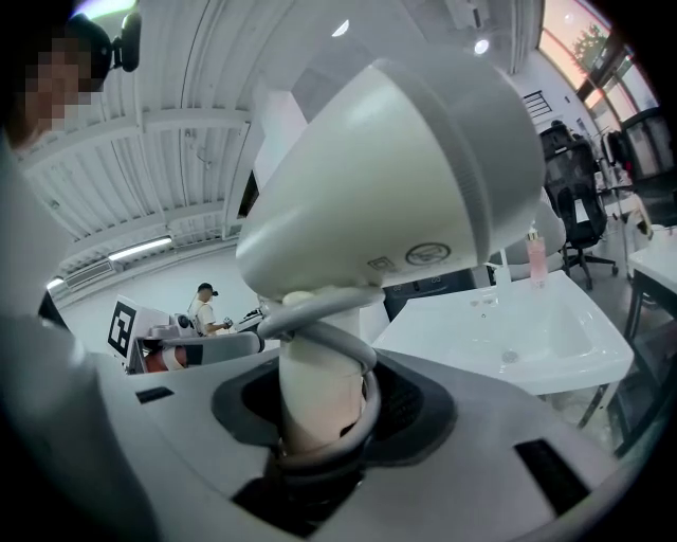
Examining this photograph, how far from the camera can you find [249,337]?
0.155 m

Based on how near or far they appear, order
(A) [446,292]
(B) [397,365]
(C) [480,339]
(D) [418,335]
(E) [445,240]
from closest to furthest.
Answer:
(E) [445,240], (B) [397,365], (C) [480,339], (D) [418,335], (A) [446,292]

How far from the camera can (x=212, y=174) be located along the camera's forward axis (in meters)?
1.812

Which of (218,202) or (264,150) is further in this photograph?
(218,202)

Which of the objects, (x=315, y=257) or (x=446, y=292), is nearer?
(x=315, y=257)

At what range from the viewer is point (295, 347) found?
0.223 feet

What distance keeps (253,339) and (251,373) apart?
110mm

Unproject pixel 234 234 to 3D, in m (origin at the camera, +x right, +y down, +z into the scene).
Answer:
(-2.687, -0.881, 3.659)

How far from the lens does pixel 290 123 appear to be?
87.4 centimetres

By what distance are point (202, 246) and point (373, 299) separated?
15.938 feet

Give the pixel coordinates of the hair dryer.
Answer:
(402, 179)

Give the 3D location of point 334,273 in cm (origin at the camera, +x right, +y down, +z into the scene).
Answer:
(-0.2, 0.2, 7.0)

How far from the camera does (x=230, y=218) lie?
2852mm

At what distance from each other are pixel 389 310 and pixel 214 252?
448.8 centimetres

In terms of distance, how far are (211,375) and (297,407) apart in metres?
0.045

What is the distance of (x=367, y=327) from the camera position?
2.960ft

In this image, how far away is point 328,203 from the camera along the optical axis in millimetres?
55

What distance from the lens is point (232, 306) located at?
3.495 metres
